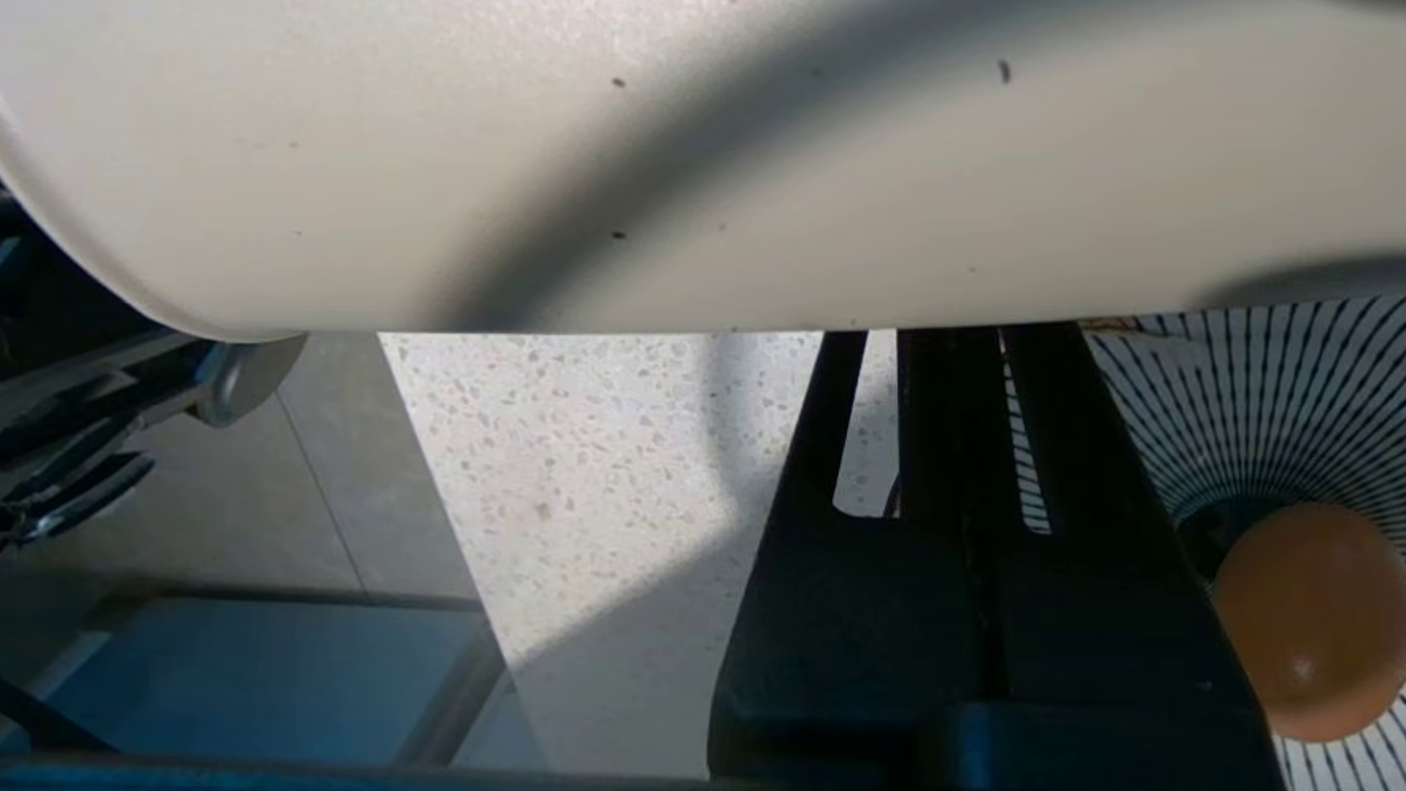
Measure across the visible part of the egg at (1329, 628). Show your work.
Real size ≈ 4.4 cm
Opposite edges: (1275, 513), (1373, 721)
Apparent size = √((1373 − 1275)² + (721 − 513)²) = 230 px
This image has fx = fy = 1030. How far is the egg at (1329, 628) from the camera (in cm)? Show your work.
Depth = focal length × real size ÷ apparent size = 1030 × 4.4 ÷ 230 = 19.7 cm
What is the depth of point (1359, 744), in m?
0.247
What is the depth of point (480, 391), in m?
0.288
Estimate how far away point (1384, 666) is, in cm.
19.8
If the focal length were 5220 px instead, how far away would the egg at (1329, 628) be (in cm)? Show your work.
Depth = focal length × real size ÷ apparent size = 5220 × 4.4 ÷ 230 = 99.9 cm
